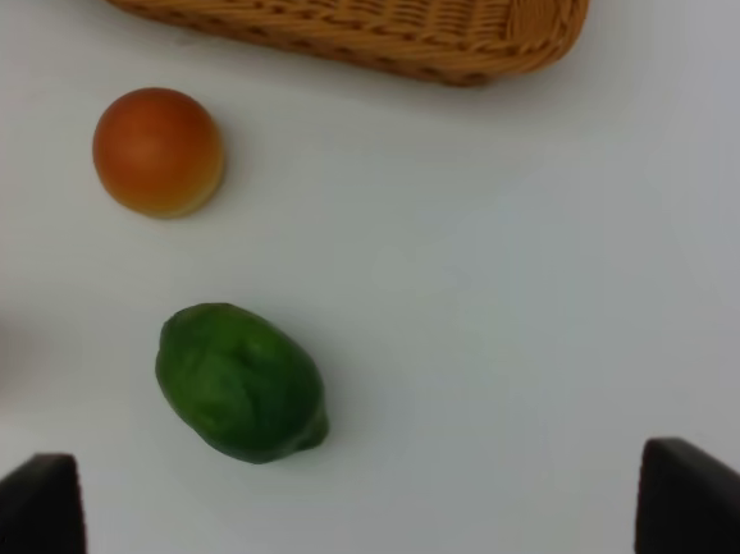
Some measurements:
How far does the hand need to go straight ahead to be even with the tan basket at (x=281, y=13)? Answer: 0.303 metres.
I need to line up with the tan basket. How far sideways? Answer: Left by 0.029 metres.
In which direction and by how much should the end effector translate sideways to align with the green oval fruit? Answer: Left by 0.044 metres.
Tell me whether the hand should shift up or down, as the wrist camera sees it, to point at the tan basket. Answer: Up.
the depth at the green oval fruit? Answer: 0.321 metres.
